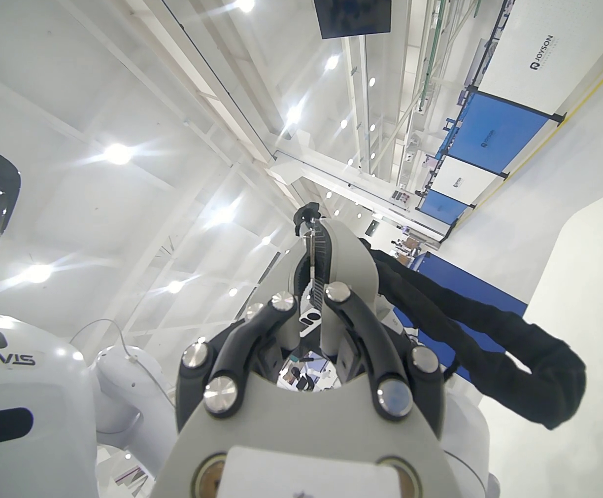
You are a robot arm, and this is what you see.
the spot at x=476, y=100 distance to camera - 2.78 meters
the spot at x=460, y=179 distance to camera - 4.21 meters
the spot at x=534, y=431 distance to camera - 0.32 meters
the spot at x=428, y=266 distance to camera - 1.09 meters
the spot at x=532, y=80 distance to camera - 2.18 meters
